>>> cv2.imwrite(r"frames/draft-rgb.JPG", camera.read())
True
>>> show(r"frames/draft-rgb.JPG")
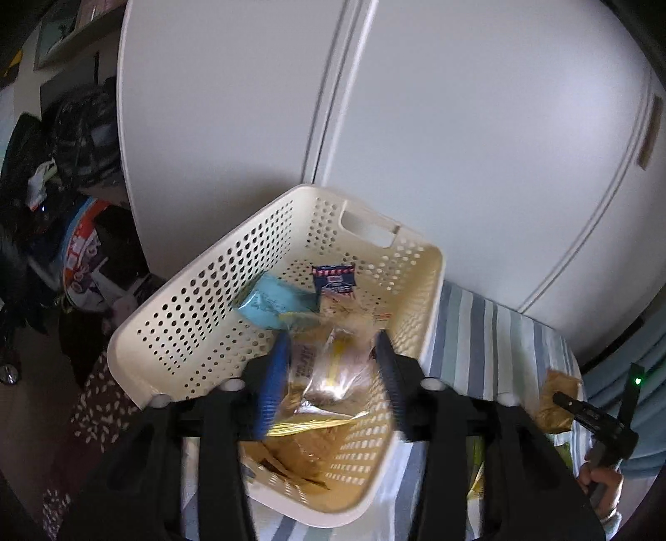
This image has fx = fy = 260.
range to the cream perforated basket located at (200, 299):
0.215 meters
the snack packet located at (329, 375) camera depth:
0.115 meters
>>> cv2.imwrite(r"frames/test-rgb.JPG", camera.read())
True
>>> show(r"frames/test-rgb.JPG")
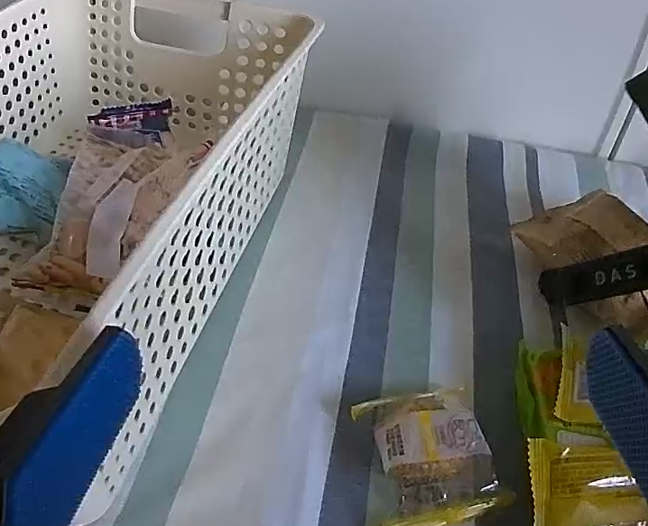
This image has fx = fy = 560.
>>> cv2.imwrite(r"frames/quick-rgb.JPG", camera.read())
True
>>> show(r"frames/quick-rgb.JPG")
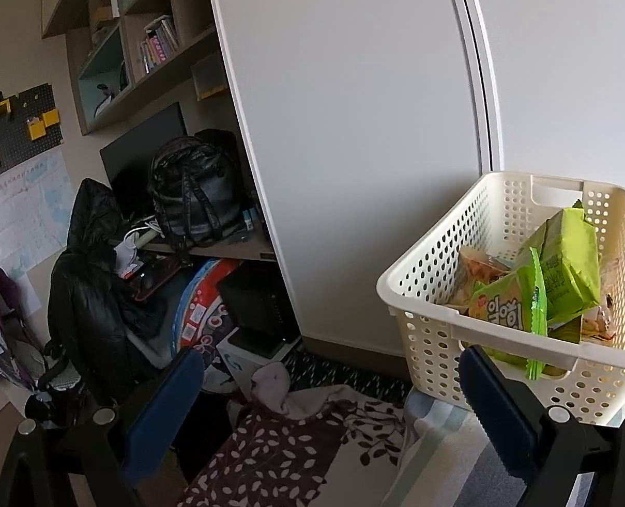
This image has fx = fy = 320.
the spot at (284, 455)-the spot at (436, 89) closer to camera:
the spot at (436, 89)
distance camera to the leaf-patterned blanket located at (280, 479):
0.545 meters
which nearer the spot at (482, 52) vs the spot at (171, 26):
the spot at (482, 52)
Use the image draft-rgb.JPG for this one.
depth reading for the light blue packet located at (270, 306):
0.263 meters
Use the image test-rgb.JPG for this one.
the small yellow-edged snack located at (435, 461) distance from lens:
0.218 meters
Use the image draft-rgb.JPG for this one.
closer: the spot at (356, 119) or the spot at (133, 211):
the spot at (356, 119)
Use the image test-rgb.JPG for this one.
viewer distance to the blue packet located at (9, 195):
0.276 meters
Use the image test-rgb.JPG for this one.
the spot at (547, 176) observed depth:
0.420 meters
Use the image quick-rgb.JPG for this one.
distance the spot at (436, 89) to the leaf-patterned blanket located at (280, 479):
0.768 meters
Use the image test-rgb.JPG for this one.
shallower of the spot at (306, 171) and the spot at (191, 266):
the spot at (191, 266)
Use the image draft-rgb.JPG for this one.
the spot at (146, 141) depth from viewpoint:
0.357 meters
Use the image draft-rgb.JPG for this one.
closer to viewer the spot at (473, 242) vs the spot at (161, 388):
the spot at (161, 388)
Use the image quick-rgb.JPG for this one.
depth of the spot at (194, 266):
0.996 meters
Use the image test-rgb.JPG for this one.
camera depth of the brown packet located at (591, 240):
0.305 meters
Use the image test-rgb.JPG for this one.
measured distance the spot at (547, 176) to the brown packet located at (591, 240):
0.130 meters
